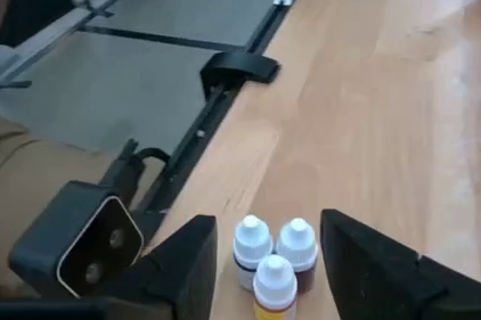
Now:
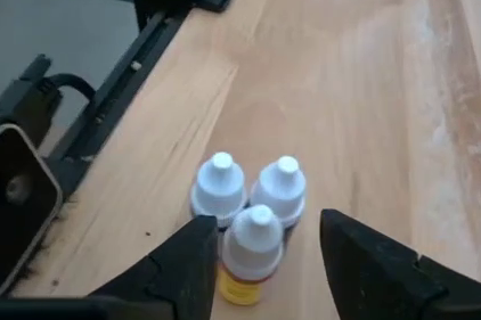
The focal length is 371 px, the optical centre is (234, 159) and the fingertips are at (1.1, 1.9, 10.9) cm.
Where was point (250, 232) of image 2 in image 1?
[271, 272]
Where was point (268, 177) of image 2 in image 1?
[287, 232]
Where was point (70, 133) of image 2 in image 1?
[151, 190]
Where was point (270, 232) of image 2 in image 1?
[285, 273]
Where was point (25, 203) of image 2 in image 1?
[121, 247]
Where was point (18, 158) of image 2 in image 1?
[117, 218]
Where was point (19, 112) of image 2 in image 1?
[118, 184]
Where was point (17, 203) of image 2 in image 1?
[116, 247]
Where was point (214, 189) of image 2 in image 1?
[248, 240]
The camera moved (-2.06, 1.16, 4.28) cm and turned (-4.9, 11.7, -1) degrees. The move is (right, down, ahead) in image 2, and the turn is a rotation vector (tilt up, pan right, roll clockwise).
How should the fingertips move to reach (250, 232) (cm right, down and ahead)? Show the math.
Same point in image 1: (271, 272)
Lens distortion: small
With the camera's turn undone = (271, 272) rotated by (4.9, -11.7, 1) degrees = (193, 238)
Shift in x = 193 − 250 = -57 px
Pixels from centre = 193 − 234 = -41 px
Depth = (focal length × move right − pixels from centre × move ahead) ÷ shift = (371 × (-2.06) − (-41) × 4.28) ÷ (-57) = (-764.26 − (-175.48)) ÷ (-57) = -588.78 ÷ (-57) = 10.3 cm
Right of the camera = (x − centre x) × depth ÷ focal length = (250 − 234) × 10.3 ÷ 371 = 0.4 cm
Down from the camera = (y − centre y) × depth ÷ focal length = (232 − 159) × 10.3 ÷ 371 = 2.0 cm
Offset = (right, down, depth) − fingertips = (0.4, 2.0, 10.3) − (1.1, 1.9, 10.9) = (-0.7, 0.1, -0.6) cm
Would the fingertips close on that exact spot? yes
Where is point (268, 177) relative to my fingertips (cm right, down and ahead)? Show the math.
Same point in image 1: (287, 232)
Lens distortion: small
With the camera's turn undone = (287, 232) rotated by (4.9, -11.7, 1) degrees = (210, 199)
Shift in x = 210 − 268 = -58 px
Pixels from centre = 210 − 234 = -24 px
Depth = (focal length × move right − pixels from centre × move ahead) ÷ shift = (371 × (-2.06) − (-24) × 4.28) ÷ (-58) = (-764.26 − (-102.72)) ÷ (-58) = -661.54 ÷ (-58) = 11.4 cm
Right of the camera = (x − centre x) × depth ÷ focal length = (268 − 234) × 11.4 ÷ 371 = 1.0 cm
Down from the camera = (y − centre y) × depth ÷ focal length = (177 − 159) × 11.4 ÷ 371 = 0.6 cm
Offset = (right, down, depth) − fingertips = (1.0, 0.6, 11.4) − (1.1, 1.9, 10.9) = (-0.1, -1.3, 0.5) cm
Would the fingertips close on that exact spot? maybe
